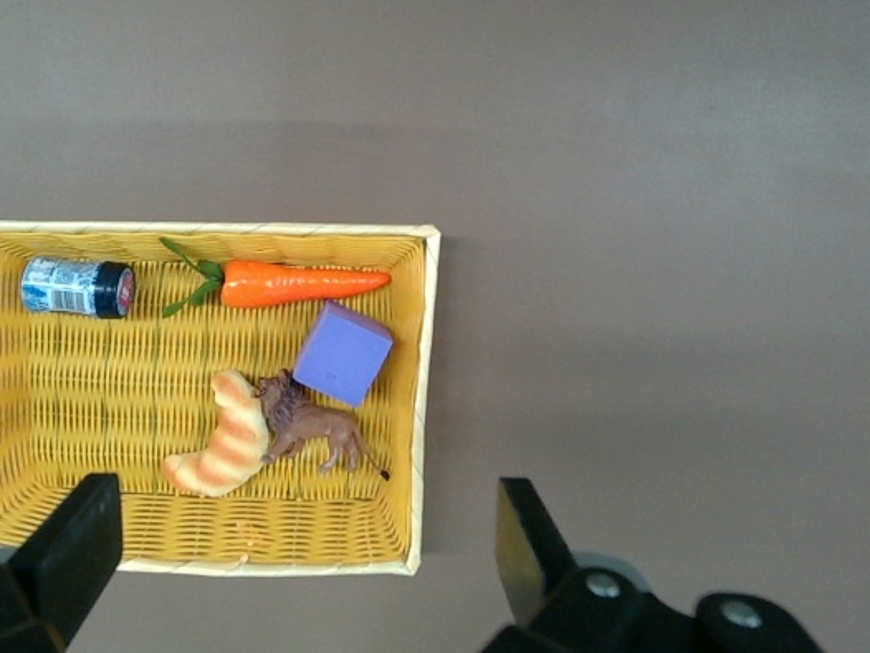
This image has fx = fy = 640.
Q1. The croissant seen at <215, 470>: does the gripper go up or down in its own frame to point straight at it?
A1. For pointing at the croissant seen at <215, 470>, the required vertical shift in the gripper frame is down.

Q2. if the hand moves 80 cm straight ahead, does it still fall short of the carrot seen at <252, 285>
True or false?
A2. False

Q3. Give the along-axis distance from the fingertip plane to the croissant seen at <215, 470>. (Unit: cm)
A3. Moving straight along its axis, the tool tip reaches the level of the croissant seen at <215, 470> after 37.1 cm.

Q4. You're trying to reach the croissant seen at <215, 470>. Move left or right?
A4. For alignment with the croissant seen at <215, 470>, the direction of travel is left.

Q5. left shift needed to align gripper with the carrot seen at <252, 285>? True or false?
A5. True

